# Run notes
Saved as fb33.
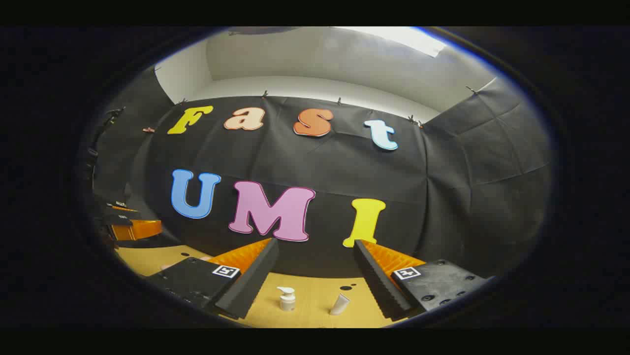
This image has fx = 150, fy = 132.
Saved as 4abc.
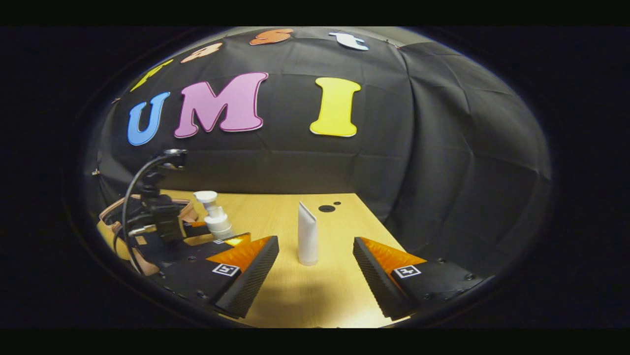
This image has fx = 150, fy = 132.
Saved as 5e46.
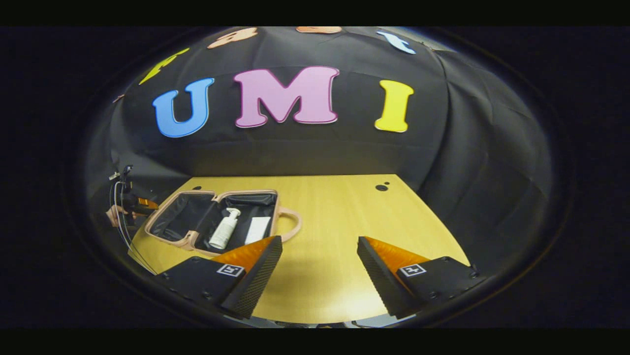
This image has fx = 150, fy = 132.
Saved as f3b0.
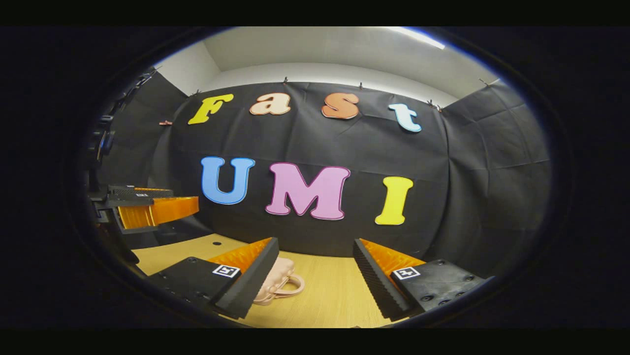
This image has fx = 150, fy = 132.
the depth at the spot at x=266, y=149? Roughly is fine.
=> Approx. 671 millimetres
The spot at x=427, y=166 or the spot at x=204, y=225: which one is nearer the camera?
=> The spot at x=427, y=166
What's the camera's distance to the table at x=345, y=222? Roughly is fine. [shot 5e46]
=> Approx. 431 millimetres
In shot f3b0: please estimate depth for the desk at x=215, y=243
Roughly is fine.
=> Approx. 641 millimetres
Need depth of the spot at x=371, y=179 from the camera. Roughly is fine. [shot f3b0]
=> Approx. 644 millimetres
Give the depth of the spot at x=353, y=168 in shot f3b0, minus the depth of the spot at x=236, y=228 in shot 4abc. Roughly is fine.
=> 327 millimetres
